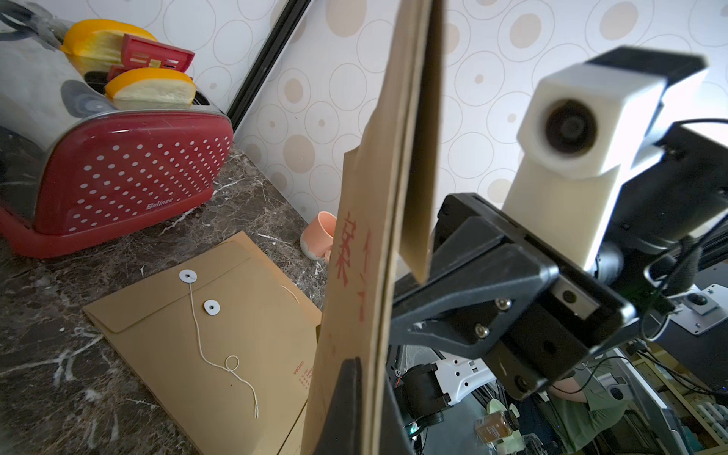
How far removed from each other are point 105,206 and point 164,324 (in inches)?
6.24

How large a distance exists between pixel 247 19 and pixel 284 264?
0.53 metres

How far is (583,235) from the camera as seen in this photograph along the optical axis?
0.388 ft

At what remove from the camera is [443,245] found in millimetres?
132

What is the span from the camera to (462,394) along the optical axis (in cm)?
45.7

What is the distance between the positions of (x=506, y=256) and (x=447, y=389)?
42.9 centimetres

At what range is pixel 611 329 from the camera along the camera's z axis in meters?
0.11

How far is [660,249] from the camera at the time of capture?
146 millimetres

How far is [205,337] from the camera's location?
371 mm

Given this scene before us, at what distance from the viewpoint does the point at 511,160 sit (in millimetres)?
615

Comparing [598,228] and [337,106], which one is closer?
[598,228]

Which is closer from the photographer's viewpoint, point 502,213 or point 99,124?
point 502,213

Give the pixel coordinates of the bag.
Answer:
[354,276]

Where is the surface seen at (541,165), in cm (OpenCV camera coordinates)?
(8.6, -2.7, 12.1)

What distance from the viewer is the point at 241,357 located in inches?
15.31

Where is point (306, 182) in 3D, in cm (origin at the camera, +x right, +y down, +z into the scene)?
(-16.8, -13.0, 78.2)

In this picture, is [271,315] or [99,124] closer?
[99,124]

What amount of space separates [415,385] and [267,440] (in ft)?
0.84
